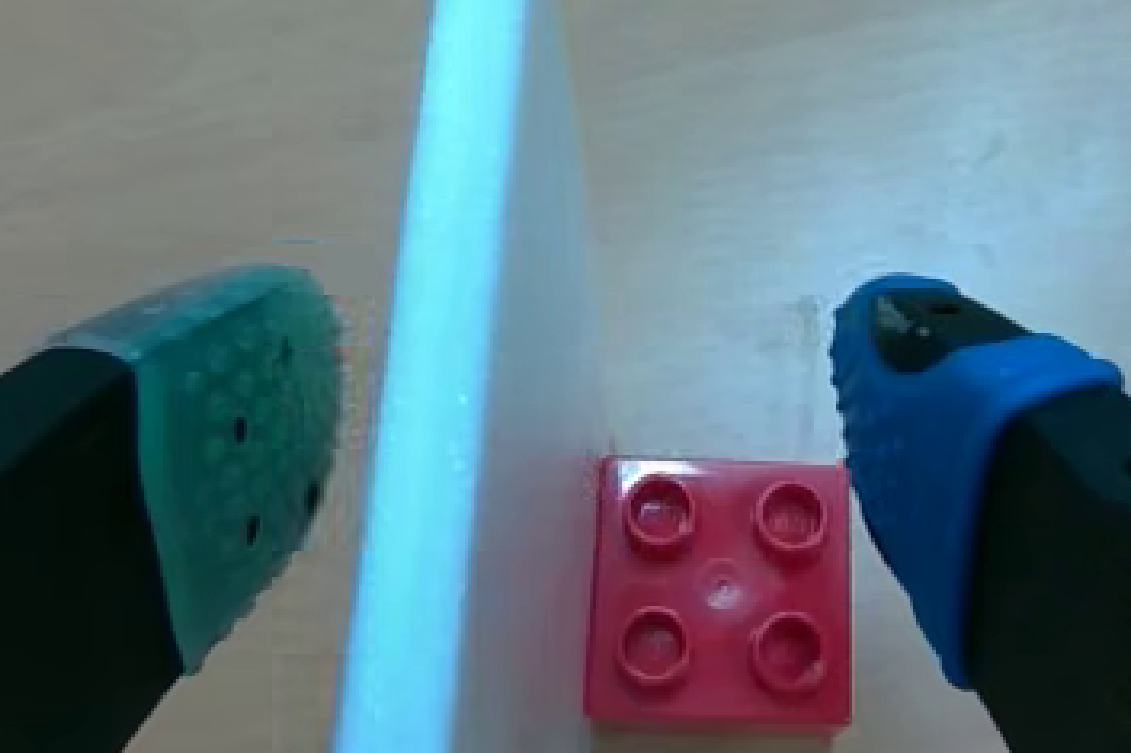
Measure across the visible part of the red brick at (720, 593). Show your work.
True size ~ 3.4 cm
Endpoints: (718, 730), (723, 464)
Apparent size = sqrt((723 - 718)**2 + (730 - 464)**2) = 266 px
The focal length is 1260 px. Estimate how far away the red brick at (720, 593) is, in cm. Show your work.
Depth = focal length * true size / apparent size = 1260 * 3.4 / 266 = 16.1 cm
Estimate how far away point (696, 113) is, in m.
0.22
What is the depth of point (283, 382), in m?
0.13
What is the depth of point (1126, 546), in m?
0.09
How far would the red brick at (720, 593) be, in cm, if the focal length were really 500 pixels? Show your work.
Depth = focal length * true size / apparent size = 500 * 3.4 / 266 = 6.4 cm
